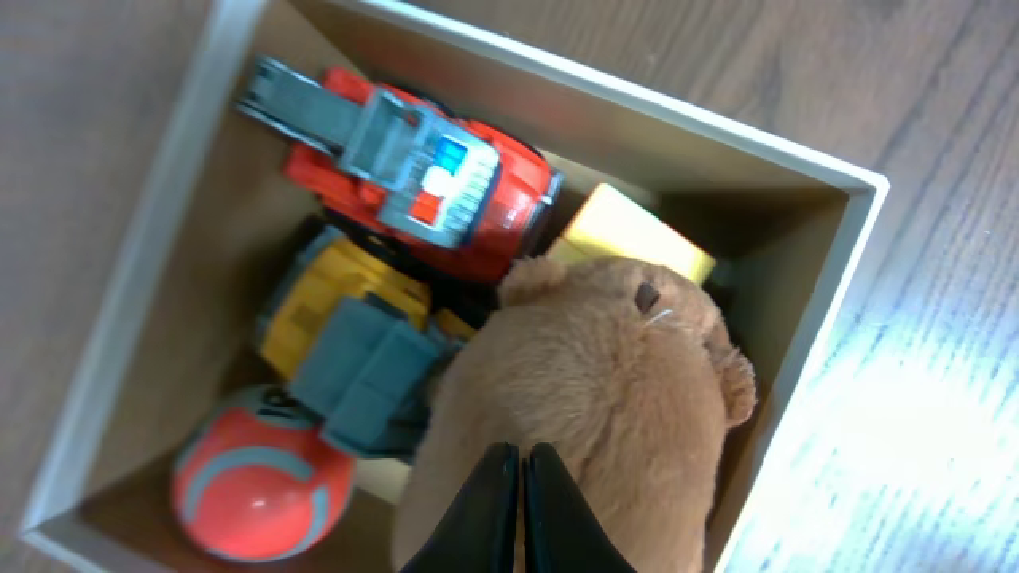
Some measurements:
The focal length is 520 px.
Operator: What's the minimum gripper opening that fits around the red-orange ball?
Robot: 5.2 centimeters.
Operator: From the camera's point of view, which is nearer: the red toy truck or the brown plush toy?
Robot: The brown plush toy.
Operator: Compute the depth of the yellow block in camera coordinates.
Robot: 18.1 centimeters.
